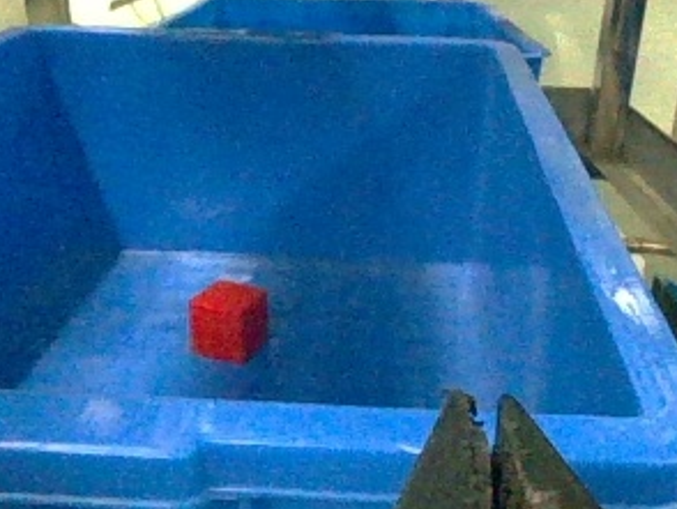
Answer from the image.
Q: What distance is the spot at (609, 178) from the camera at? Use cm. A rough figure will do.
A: about 101 centimetres
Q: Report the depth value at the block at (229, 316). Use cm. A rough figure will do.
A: about 55 centimetres
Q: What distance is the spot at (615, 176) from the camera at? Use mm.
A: about 1014 millimetres
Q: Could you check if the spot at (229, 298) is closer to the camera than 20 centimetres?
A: no
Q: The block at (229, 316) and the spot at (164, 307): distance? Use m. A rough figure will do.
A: about 0.10 metres
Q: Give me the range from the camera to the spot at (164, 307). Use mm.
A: about 633 millimetres
